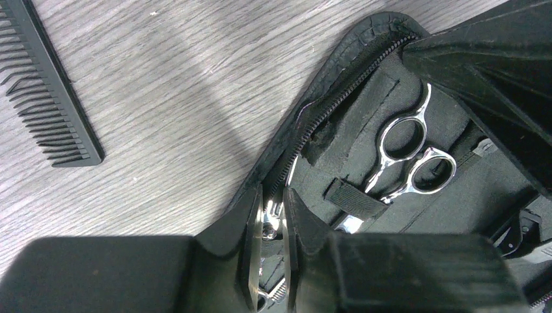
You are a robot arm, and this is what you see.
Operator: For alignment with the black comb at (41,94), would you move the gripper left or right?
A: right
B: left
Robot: B
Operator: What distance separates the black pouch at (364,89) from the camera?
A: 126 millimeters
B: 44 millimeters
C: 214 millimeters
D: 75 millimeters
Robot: A
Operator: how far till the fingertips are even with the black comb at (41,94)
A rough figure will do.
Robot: 12 millimeters
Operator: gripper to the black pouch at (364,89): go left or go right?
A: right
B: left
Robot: A
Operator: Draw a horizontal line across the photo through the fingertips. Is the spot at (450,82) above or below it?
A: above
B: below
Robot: A
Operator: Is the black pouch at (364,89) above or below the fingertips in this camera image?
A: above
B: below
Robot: A
